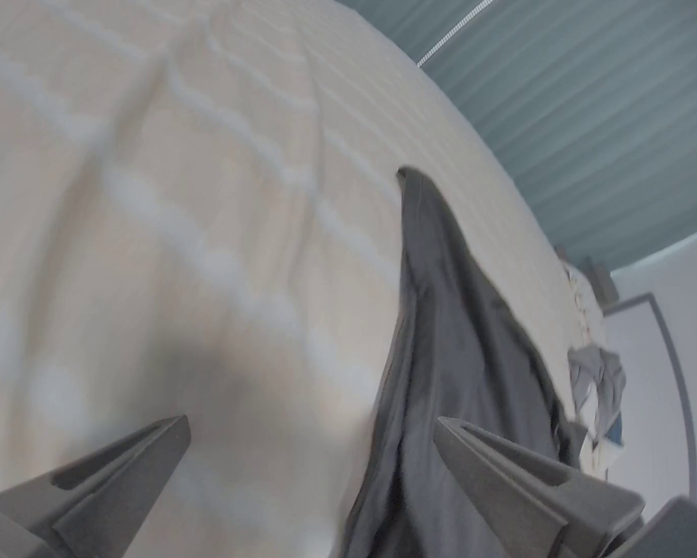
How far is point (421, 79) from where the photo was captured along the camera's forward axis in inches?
28.48

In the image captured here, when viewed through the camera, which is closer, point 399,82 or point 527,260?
point 399,82

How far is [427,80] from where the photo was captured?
820mm

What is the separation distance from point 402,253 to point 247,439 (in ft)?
0.497

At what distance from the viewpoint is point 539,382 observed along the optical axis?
28.9 cm

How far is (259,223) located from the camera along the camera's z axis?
0.119 m

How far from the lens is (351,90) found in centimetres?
27.3

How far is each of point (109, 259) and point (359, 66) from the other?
0.433m

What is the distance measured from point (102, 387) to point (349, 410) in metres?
0.098

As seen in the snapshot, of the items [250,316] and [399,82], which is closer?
[250,316]

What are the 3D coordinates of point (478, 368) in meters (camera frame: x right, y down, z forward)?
(0.102, 0.067, 0.191)

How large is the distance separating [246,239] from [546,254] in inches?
42.46

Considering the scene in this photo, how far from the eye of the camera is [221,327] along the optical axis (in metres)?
0.091

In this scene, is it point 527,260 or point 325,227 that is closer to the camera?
point 325,227

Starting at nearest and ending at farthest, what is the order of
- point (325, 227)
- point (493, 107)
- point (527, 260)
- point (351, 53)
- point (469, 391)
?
point (325, 227), point (469, 391), point (351, 53), point (527, 260), point (493, 107)

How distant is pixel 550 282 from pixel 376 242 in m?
0.779

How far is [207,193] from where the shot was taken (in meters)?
0.107

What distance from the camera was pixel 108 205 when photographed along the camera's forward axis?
0.248ft

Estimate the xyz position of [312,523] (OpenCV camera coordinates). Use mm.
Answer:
(-11, 97, 81)

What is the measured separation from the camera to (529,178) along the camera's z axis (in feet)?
4.249

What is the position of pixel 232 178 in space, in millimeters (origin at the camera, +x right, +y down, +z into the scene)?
(-55, -50, 118)

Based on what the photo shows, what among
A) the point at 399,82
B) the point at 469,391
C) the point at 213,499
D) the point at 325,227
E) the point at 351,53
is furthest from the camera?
the point at 399,82

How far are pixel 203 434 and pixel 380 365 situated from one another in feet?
0.300
